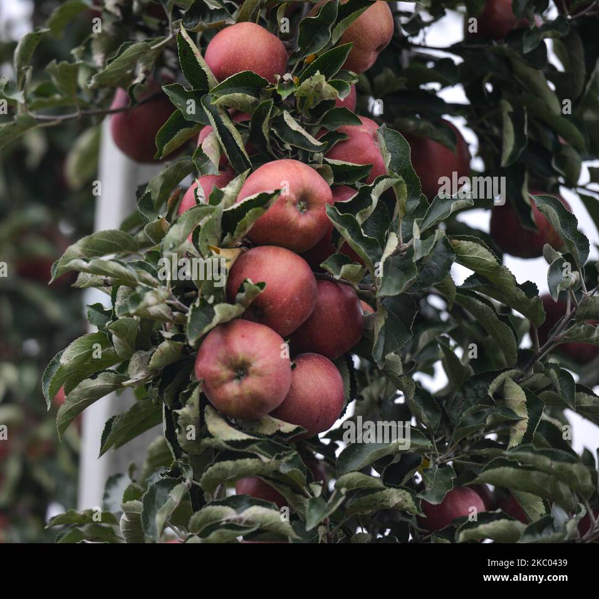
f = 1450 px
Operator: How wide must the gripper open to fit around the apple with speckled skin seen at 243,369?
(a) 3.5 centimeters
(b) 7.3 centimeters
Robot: b
